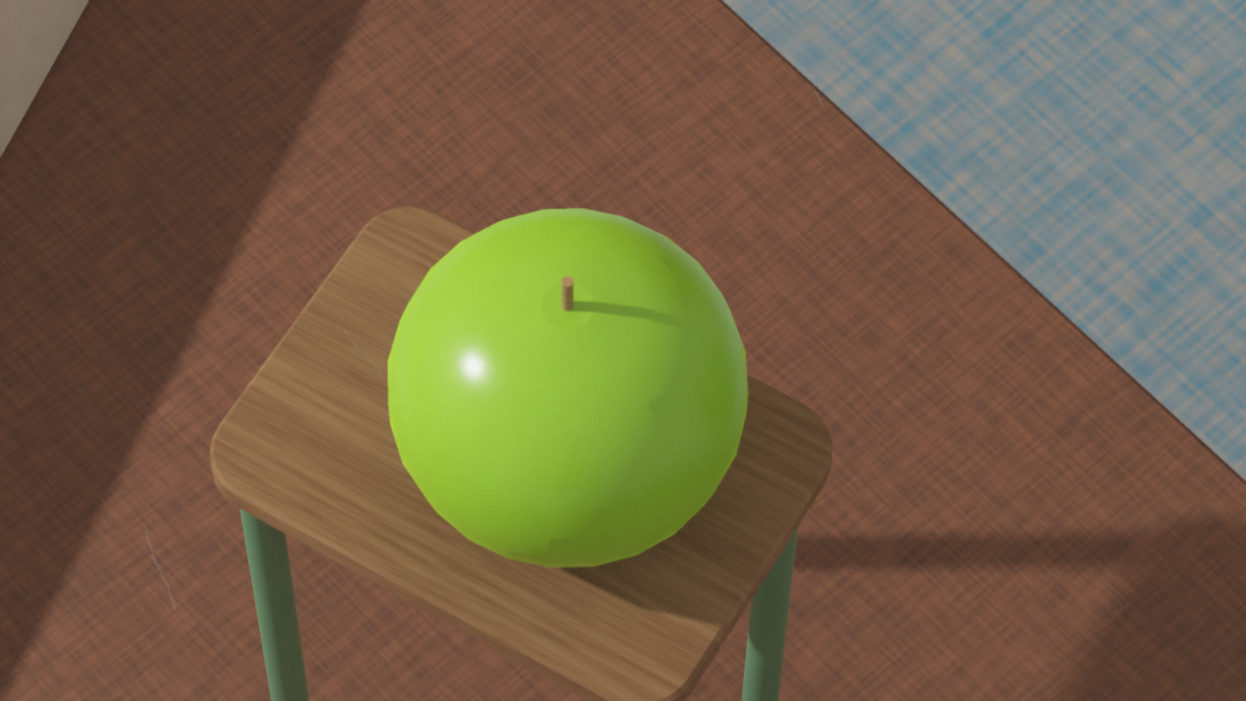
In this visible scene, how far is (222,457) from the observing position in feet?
2.872

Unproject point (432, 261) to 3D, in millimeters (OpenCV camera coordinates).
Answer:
(-43, -20, 900)

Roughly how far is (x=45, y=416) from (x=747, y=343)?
0.190 meters

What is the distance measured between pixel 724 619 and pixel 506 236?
9.8 cm

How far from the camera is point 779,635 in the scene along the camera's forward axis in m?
0.965

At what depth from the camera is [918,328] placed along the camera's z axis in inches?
42.66

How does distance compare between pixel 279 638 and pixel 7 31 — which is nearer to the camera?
pixel 279 638

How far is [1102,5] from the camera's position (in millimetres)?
2113

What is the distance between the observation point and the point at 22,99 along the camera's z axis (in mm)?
1106

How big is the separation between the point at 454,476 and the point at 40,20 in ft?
1.070

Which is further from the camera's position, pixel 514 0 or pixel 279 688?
pixel 514 0

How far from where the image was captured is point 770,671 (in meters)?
0.982

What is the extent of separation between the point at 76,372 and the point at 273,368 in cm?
20.0

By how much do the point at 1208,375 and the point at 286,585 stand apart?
1145mm

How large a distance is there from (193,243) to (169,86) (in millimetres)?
52

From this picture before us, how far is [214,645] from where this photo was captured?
1.036 meters

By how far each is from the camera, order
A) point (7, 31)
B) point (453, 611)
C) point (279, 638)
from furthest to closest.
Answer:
1. point (7, 31)
2. point (279, 638)
3. point (453, 611)

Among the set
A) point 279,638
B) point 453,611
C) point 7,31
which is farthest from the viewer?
point 7,31

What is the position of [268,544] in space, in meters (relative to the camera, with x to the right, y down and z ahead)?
(-0.080, 0.044, 0.901)

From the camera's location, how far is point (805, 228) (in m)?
1.098

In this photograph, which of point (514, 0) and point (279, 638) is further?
point (514, 0)

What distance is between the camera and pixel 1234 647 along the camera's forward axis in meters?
1.039

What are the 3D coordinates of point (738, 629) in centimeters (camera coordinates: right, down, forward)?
(3.0, 7.3, 104.0)
